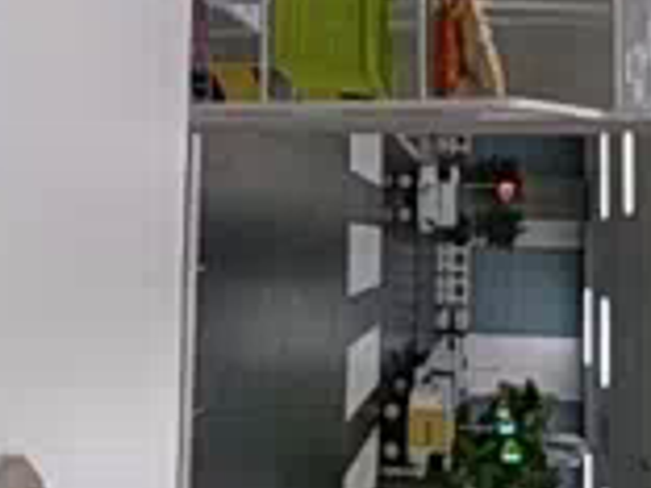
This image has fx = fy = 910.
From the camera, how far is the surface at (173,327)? around 671 millimeters
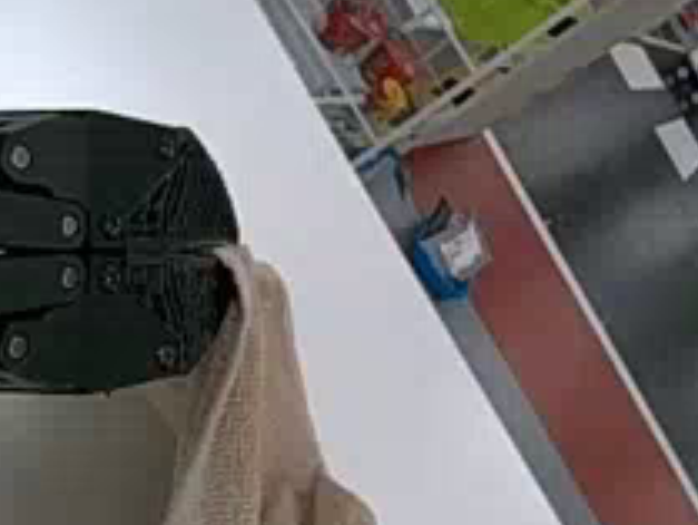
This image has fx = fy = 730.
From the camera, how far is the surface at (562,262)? around 3078 millimeters
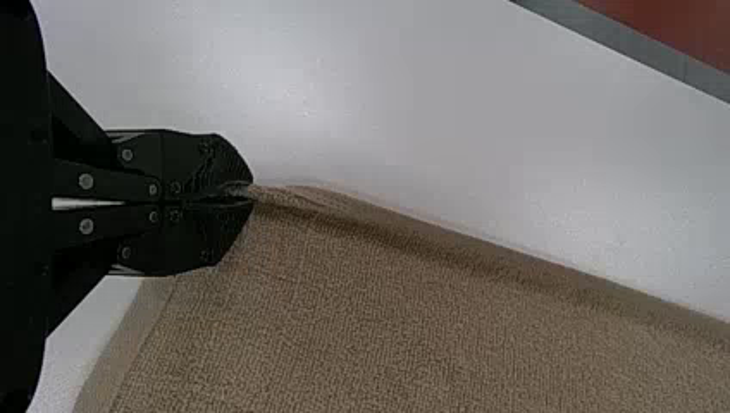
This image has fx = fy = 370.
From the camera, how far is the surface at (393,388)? around 198 millimeters
